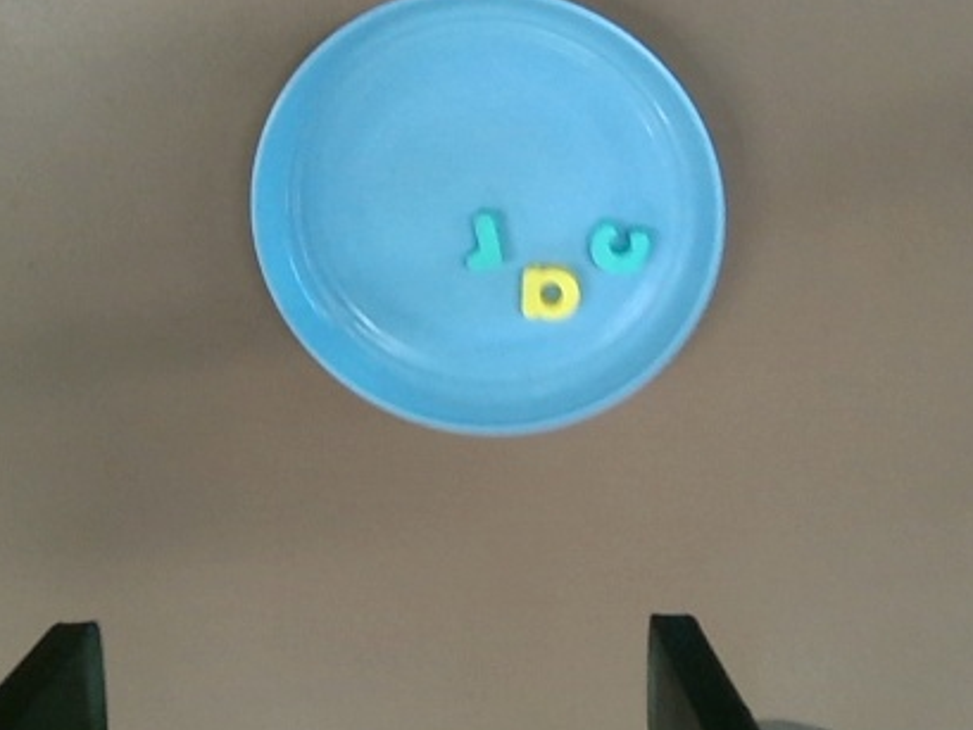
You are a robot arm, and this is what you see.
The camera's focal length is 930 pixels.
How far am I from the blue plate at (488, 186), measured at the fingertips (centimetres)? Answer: 26.0
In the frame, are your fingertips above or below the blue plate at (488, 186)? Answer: below
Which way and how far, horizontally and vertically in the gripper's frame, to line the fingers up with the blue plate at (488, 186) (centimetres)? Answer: 3.1 to the right and 8.6 up
